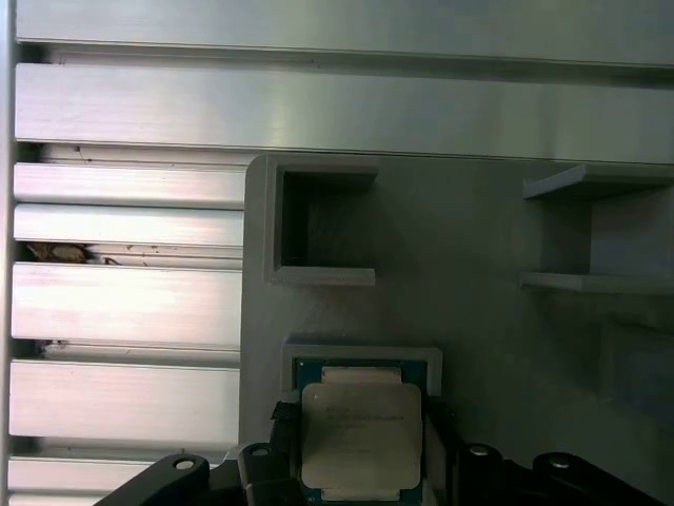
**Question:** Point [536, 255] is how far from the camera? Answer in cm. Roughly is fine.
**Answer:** 16 cm.

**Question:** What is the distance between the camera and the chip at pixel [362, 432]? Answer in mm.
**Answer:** 143 mm.

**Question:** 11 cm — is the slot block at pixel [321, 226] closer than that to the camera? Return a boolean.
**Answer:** False

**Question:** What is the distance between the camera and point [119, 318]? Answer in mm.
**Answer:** 167 mm.

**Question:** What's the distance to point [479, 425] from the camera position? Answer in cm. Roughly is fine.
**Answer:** 16 cm.

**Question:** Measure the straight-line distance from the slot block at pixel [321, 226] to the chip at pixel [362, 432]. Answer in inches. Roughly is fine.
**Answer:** 3 in.

